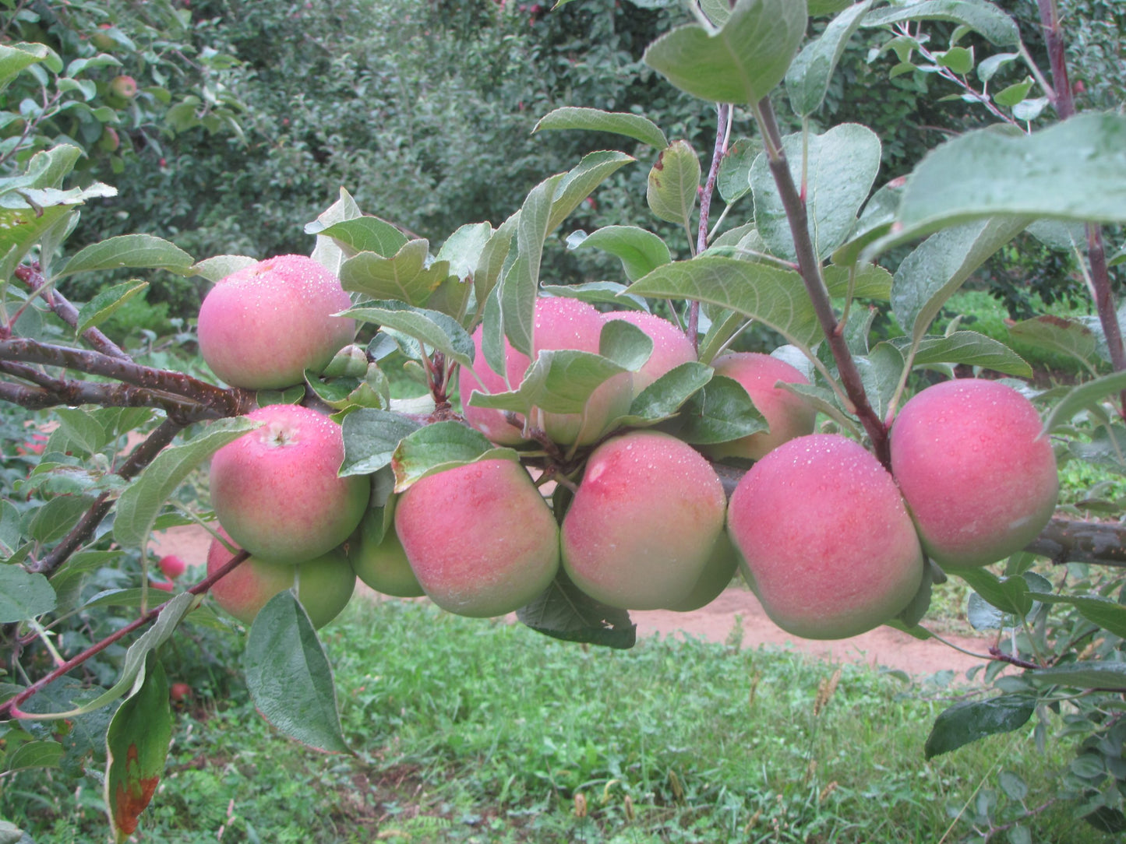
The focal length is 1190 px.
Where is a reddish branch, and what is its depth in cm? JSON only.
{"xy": [817, 283], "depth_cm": 43.8}
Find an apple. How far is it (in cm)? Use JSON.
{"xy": [824, 538], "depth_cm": 46.7}
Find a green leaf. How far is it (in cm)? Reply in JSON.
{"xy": [739, 292], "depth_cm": 46.0}
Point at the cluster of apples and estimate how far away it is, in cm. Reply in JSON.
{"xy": [625, 485], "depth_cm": 48.7}
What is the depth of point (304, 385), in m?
0.623
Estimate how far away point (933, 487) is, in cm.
46.9
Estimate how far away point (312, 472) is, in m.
0.540
